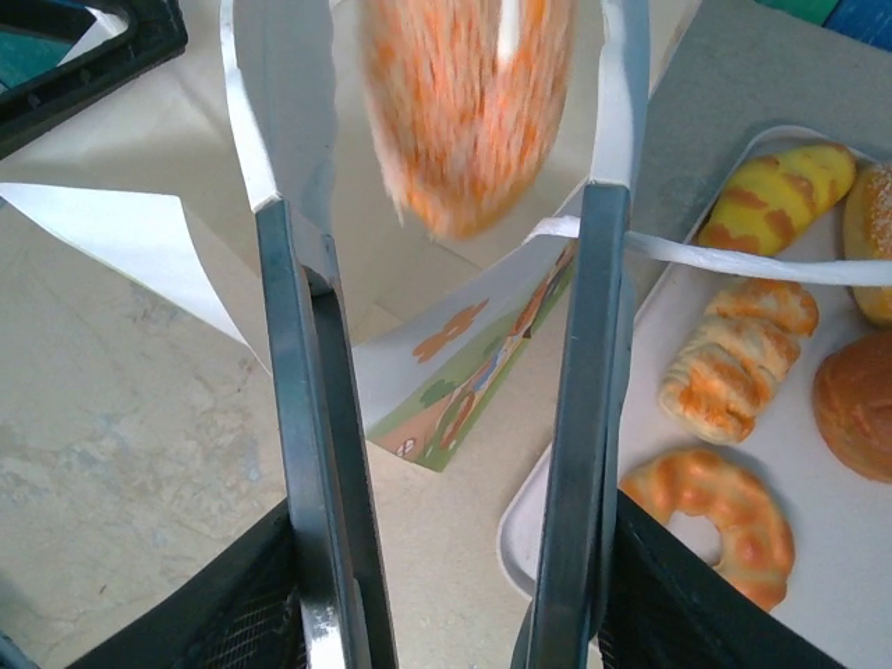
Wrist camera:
TCP lateral offset to the tray at <843, 551> (centimeters) = right by 23.6
the tray at <843, 551> approach depth from fingertips (centimeters) = 16.0
end effector tip to the blurred fake bread at <467, 98> distance (centimeters) = 9.4
